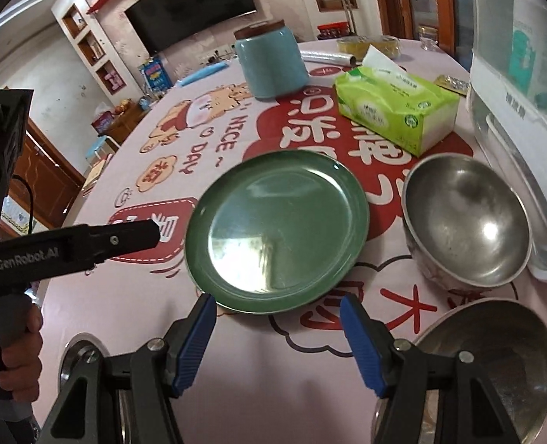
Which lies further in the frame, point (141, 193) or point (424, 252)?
point (141, 193)

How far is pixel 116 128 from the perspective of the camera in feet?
6.028

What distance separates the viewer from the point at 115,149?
195.6 cm

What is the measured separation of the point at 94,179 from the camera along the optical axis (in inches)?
38.37

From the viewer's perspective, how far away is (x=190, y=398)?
0.506 feet

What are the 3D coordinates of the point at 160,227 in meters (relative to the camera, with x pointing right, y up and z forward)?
(-0.145, -0.005, 0.282)

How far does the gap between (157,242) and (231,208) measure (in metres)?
0.111

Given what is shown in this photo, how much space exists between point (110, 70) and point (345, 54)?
2610 mm

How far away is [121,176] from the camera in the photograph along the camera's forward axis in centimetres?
41.6

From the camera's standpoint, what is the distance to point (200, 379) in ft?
0.534

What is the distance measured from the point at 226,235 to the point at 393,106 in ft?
0.712

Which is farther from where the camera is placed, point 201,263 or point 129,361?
point 201,263

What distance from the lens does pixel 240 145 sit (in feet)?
1.057

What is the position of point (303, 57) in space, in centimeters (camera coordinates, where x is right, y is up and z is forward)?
(6.6, 38.3, 45.3)

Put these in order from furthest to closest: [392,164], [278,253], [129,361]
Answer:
[392,164] > [278,253] > [129,361]

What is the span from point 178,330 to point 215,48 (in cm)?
222.5

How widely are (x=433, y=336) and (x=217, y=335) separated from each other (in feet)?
0.539

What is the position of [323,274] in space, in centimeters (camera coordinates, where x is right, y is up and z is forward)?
(3.7, -3.9, 17.2)

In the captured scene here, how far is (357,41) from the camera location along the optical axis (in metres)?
0.369

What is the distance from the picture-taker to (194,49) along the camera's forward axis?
1.615 meters

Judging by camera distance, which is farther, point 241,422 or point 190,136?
point 190,136

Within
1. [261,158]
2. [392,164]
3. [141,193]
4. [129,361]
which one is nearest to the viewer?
[129,361]

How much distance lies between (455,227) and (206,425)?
0.254 meters
